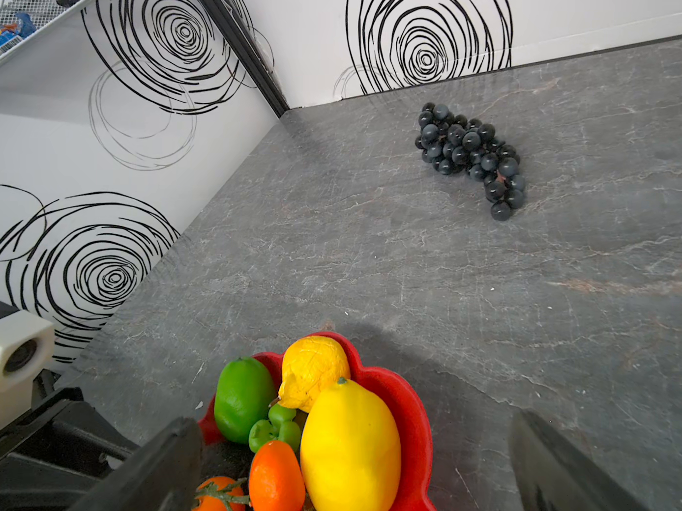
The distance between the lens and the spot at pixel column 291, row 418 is 26 centimeters.
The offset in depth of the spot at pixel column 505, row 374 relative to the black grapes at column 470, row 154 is -11 centimeters.
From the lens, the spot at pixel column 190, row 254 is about 63 centimeters away.
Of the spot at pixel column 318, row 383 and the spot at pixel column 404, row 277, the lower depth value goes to the spot at pixel column 318, row 383.
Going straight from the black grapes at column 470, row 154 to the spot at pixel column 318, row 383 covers 27 centimeters.
